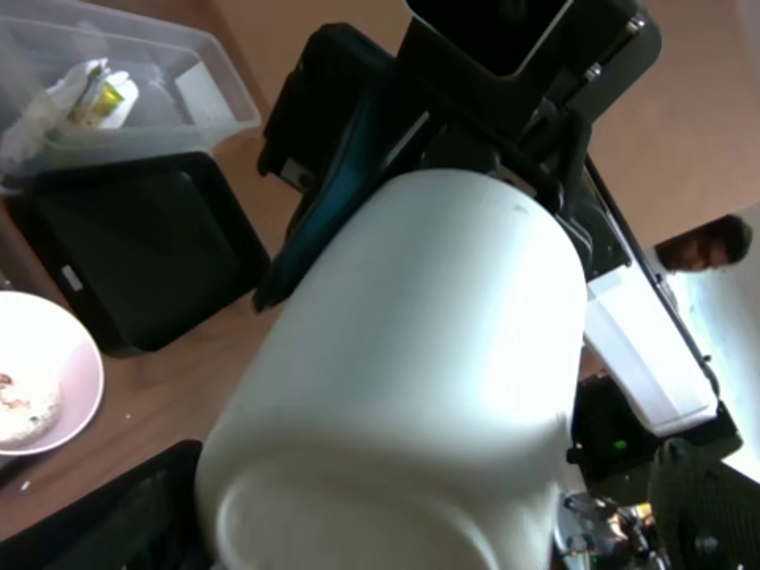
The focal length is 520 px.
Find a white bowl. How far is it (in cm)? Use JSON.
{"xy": [8, 333], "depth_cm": 39.6}
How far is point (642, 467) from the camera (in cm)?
38.5
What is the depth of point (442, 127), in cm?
16.4
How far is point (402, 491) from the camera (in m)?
0.071
